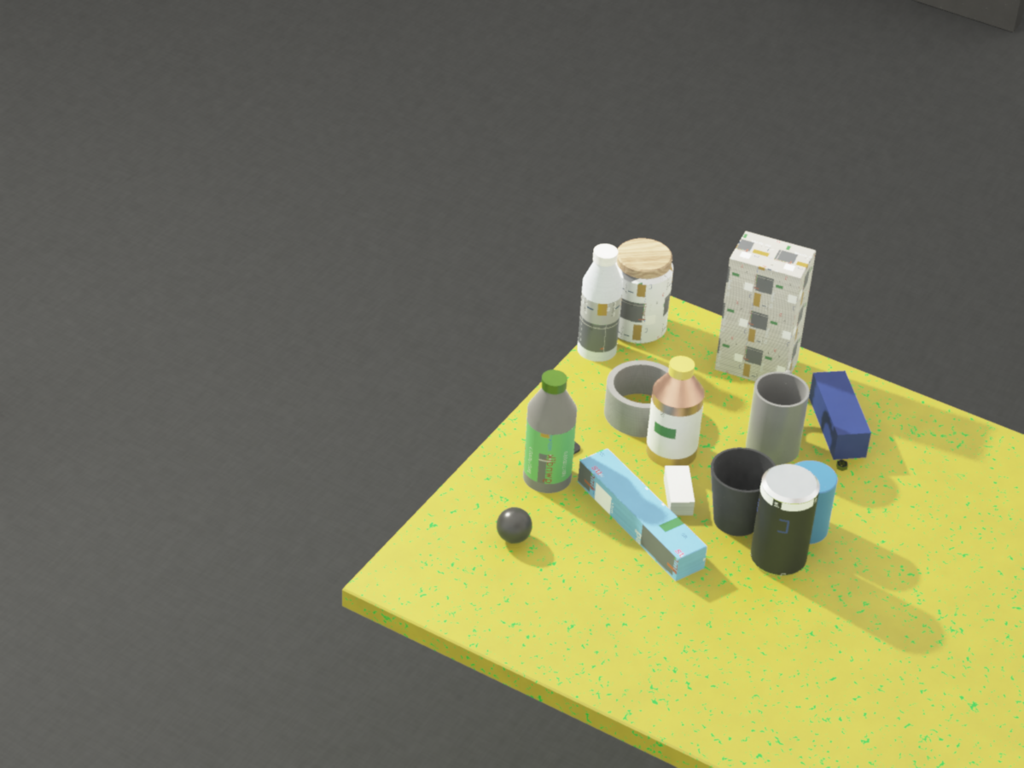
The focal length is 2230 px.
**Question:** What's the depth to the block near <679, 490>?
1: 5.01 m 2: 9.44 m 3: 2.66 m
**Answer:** 3

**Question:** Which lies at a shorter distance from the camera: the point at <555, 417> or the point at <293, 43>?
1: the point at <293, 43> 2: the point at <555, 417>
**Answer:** 2

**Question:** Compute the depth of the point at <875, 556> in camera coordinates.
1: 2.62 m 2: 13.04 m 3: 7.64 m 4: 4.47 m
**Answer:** 1

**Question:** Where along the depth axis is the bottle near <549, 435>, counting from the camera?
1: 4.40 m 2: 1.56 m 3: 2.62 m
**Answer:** 3

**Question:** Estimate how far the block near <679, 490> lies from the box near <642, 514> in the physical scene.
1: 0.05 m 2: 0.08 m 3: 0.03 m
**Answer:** 2

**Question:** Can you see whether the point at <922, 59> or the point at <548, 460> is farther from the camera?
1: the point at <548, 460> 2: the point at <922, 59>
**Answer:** 2

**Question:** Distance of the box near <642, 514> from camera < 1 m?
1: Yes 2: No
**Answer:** 2

